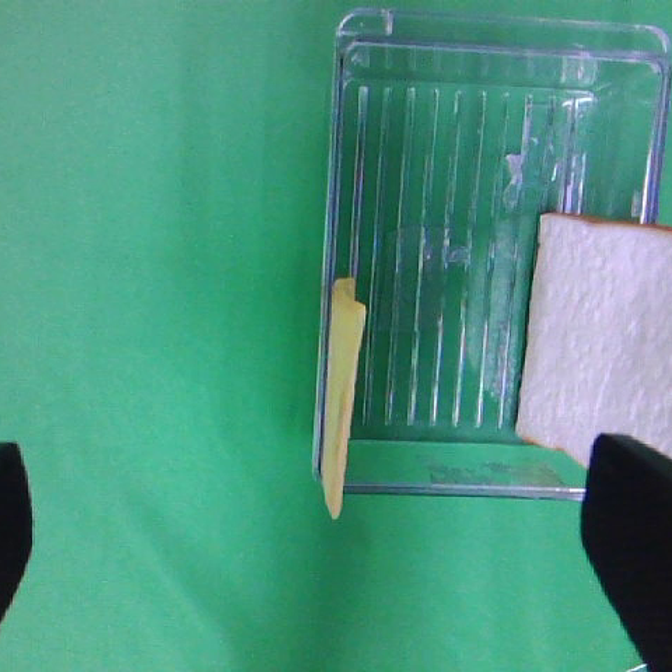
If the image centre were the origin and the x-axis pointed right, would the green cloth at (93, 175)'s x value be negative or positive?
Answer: Negative
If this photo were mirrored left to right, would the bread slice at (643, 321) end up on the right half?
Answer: No
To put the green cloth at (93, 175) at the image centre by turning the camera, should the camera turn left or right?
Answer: Left
